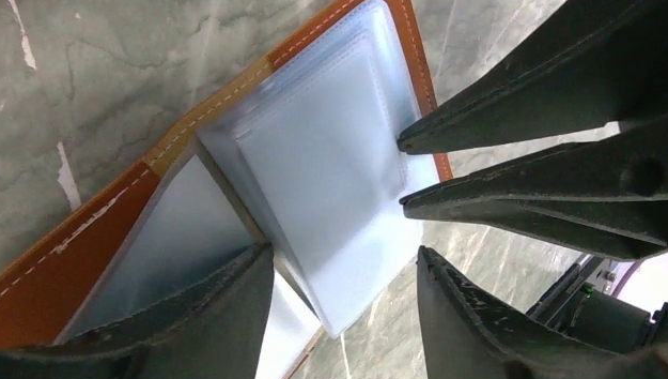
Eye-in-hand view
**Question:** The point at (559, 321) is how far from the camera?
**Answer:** 403 millimeters

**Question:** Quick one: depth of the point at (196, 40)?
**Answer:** 120 millimeters

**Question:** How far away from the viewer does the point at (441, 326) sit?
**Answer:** 94 millimeters

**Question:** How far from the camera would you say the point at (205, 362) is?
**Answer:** 83 millimeters

